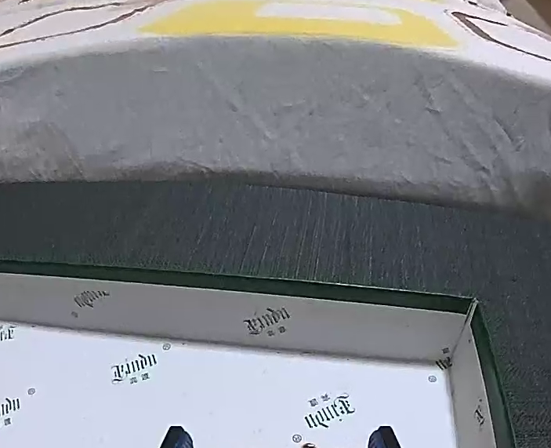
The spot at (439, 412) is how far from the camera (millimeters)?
Roughly 163 mm from the viewpoint.
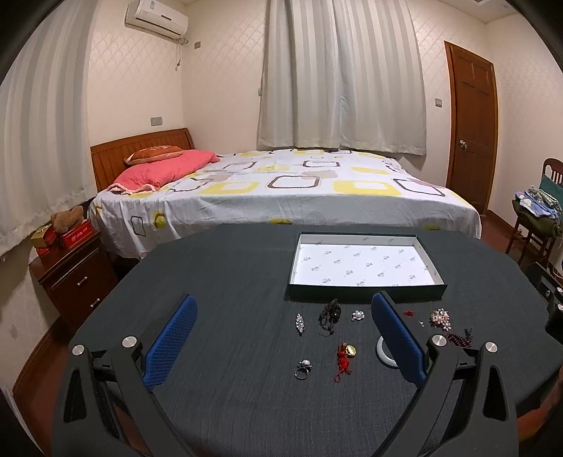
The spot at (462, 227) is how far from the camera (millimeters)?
Roughly 655 mm from the viewpoint.
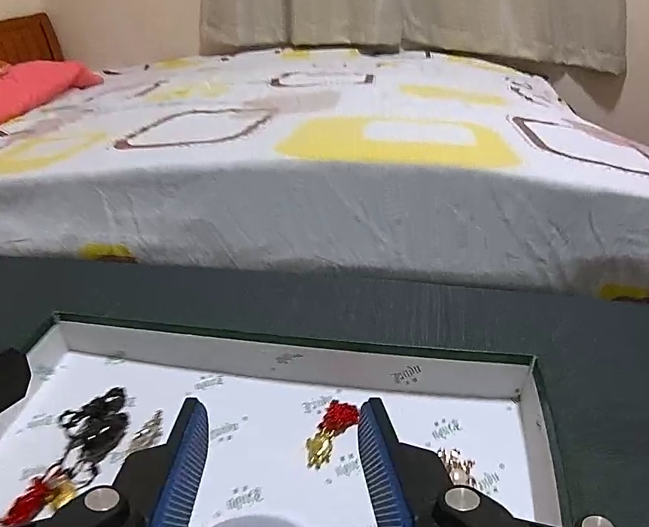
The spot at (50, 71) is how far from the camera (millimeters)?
Roughly 1270 mm from the viewpoint.
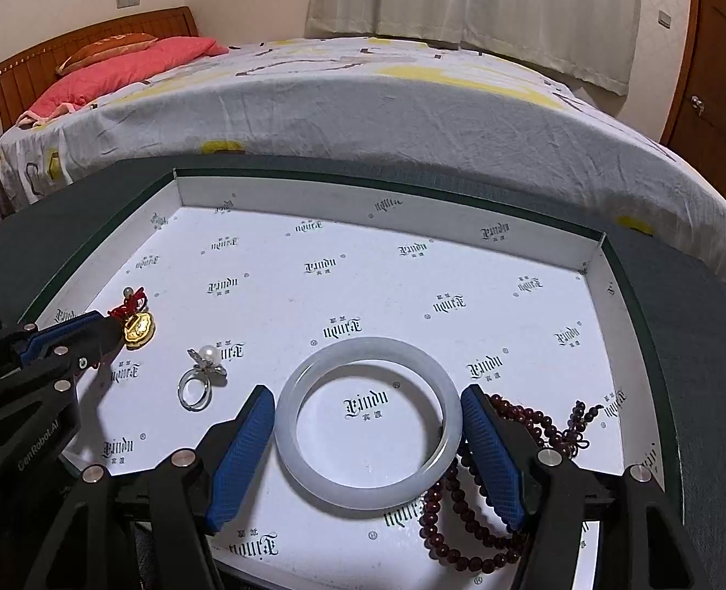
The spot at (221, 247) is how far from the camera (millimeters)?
Roughly 211 mm from the viewpoint.
